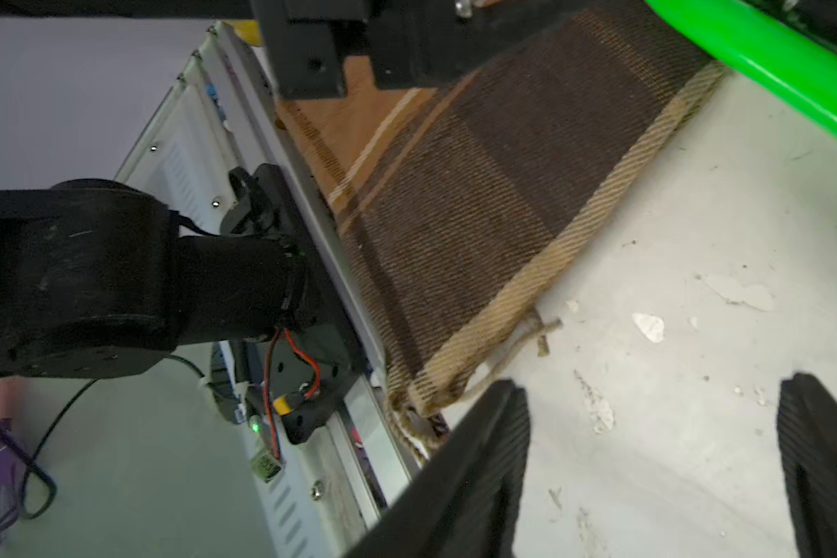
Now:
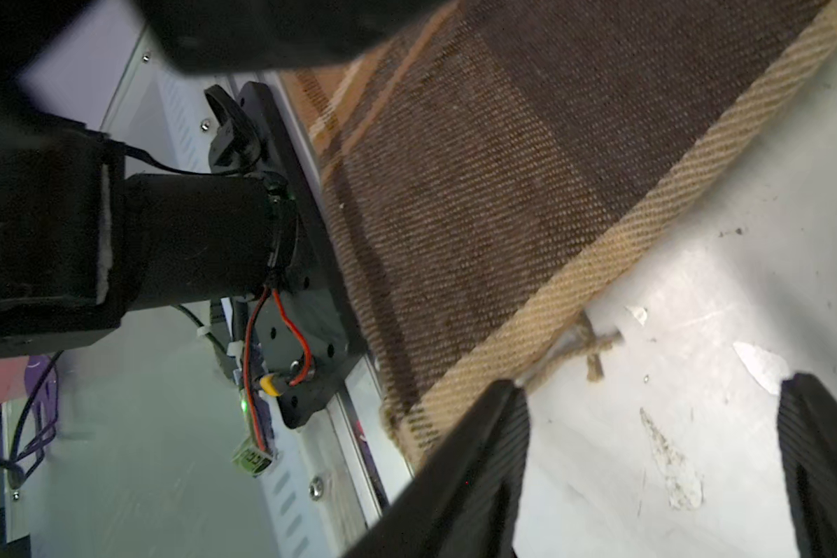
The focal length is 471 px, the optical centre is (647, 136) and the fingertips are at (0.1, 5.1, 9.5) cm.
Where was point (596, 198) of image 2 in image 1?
[542, 224]
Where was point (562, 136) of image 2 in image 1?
[520, 186]
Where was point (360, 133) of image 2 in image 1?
[374, 194]
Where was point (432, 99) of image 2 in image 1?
[430, 167]
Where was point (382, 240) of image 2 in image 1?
[393, 266]
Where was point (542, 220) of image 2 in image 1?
[507, 241]
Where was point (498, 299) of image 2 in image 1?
[477, 296]
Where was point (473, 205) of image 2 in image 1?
[459, 236]
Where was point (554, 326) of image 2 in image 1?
[515, 309]
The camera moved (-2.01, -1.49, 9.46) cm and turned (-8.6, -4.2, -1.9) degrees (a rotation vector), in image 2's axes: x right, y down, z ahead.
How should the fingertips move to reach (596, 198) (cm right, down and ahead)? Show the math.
Same point in image 1: (542, 224)
Lens distortion: small, but non-square pixels can throw off triangulation
Estimated depth ≈ 14.9 cm
Right of the camera ≈ -1.6 cm
Down from the camera ≈ 1.8 cm
Offset = (right, down, depth) - fingertips = (-1.6, 1.8, 14.9) - (0.1, 5.1, 9.5) = (-1.7, -3.3, 5.4) cm
Would the fingertips close on that exact spot? no
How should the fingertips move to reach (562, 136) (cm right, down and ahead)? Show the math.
Same point in image 1: (520, 186)
Lens distortion: small, but non-square pixels can throw off triangulation
Estimated depth ≈ 15.8 cm
Right of the camera = (x - centre x) * depth / focal length = (562 - 647) * 15.8 / 471 = -2.9 cm
Down from the camera = (y - centre y) * depth / focal length = (136 - 136) * 15.8 / 471 = 0.0 cm
Offset = (right, down, depth) - fingertips = (-2.9, 0.0, 15.8) - (0.1, 5.1, 9.5) = (-3.0, -5.1, 6.3) cm
Would the fingertips close on that exact spot? no
